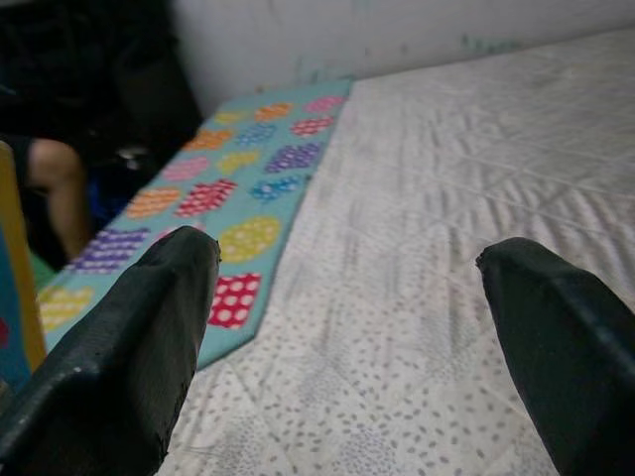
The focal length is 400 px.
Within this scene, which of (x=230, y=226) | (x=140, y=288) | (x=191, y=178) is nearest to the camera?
(x=140, y=288)

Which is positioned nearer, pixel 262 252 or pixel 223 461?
pixel 223 461

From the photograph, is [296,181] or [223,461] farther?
[296,181]

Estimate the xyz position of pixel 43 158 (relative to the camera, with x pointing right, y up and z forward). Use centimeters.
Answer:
(-71.4, 20.2, 105.3)

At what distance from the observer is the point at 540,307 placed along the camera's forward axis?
7.6 centimetres

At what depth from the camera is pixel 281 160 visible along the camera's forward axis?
3.170 feet

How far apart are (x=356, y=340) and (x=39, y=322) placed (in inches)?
13.03

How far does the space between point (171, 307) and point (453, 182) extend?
703 mm

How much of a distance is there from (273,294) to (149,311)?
0.544m

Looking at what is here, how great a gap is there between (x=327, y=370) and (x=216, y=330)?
17.8 centimetres

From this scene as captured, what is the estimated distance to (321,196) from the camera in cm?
78.9

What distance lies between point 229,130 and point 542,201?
882 mm

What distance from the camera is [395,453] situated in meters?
0.382

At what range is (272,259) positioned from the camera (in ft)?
2.186

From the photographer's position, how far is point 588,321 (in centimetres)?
6.5

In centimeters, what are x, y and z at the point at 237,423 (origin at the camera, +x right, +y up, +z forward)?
(-8.8, -20.8, 44.8)

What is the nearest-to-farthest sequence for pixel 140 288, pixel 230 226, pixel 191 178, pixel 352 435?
1. pixel 140 288
2. pixel 352 435
3. pixel 230 226
4. pixel 191 178

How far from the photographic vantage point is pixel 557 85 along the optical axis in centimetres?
93.6

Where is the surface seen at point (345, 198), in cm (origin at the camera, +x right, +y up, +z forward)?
(5.4, 6.9, 76.1)

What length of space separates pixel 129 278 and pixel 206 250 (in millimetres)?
24

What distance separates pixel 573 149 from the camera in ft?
2.330

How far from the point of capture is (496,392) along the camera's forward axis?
40.2 cm
